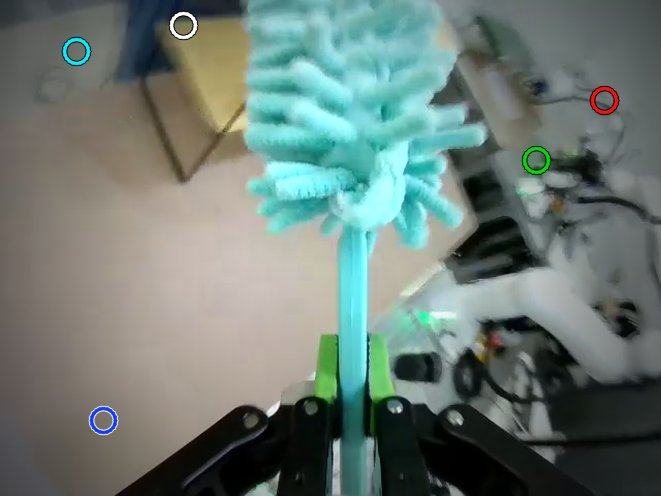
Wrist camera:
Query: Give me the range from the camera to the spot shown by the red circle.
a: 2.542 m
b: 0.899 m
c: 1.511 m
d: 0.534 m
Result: a
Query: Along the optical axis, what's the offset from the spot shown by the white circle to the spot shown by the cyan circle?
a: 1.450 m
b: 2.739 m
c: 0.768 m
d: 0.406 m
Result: c
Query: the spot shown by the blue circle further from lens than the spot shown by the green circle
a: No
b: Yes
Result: a
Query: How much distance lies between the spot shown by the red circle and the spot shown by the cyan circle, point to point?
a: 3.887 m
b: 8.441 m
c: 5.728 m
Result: a
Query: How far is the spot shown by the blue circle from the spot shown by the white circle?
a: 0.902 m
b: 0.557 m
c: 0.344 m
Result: b
